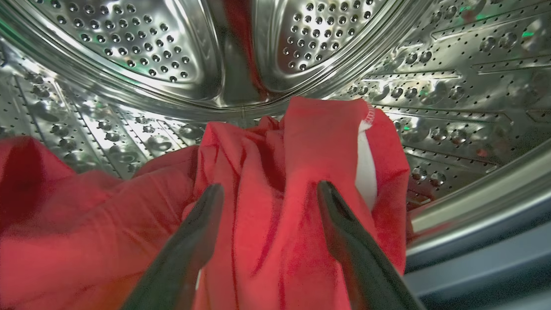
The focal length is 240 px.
what depth is the spot at pixel [504, 6] at
Give it in inches. Approximately 7.6 inches.
what depth is the spot at pixel [459, 203] at
Give it in inches. Approximately 4.8 inches.
what depth is the spot at pixel [536, 172] at
Give it in inches. Approximately 3.9 inches.
what depth is the spot at pixel [488, 205] at
Give it in inches. Approximately 4.3 inches.
